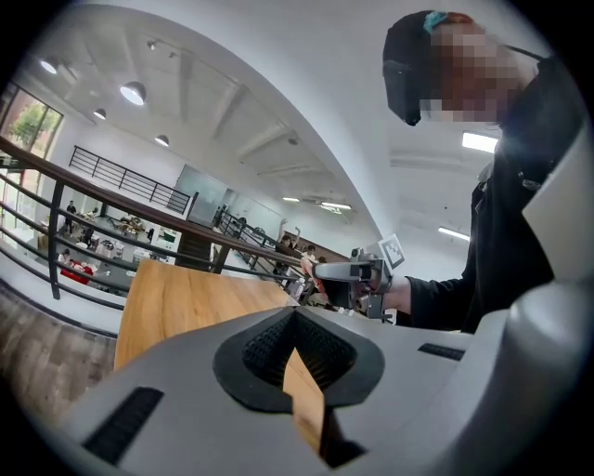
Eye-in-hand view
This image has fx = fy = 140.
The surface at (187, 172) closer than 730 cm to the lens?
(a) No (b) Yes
b
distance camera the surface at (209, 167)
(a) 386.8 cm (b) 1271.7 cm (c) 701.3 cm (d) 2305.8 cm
a
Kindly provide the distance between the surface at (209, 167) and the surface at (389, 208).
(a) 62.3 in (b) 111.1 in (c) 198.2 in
c
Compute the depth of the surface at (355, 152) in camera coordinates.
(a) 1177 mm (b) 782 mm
a
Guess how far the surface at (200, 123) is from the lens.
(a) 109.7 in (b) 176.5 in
a
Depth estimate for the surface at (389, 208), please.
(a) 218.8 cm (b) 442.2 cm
a
